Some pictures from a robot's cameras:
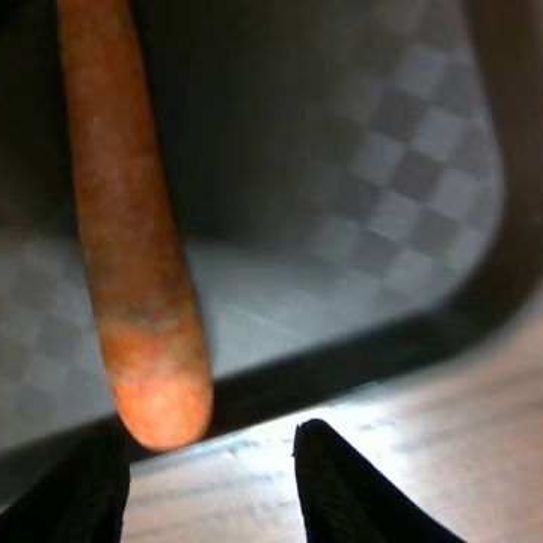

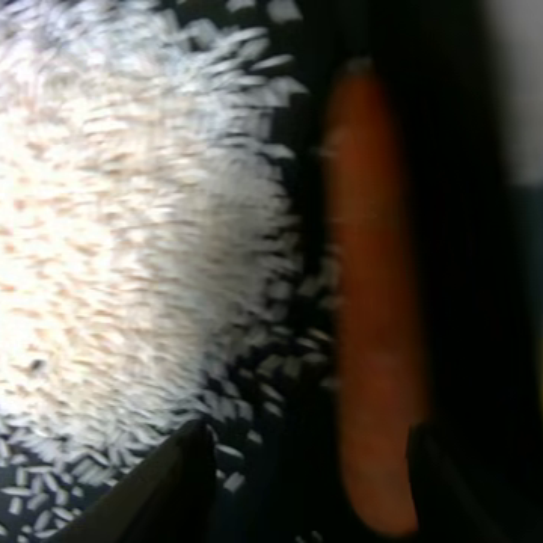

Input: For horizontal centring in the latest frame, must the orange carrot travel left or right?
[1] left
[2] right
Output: [1] left
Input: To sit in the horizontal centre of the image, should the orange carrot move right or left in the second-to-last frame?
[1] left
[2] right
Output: [2] right
